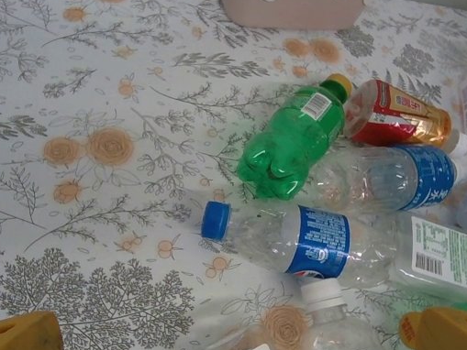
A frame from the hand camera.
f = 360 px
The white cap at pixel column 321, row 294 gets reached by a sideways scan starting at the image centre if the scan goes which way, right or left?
right
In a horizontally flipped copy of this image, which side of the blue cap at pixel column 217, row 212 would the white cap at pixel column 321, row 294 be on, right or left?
left
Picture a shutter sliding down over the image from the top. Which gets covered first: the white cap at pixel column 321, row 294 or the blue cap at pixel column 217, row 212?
the blue cap
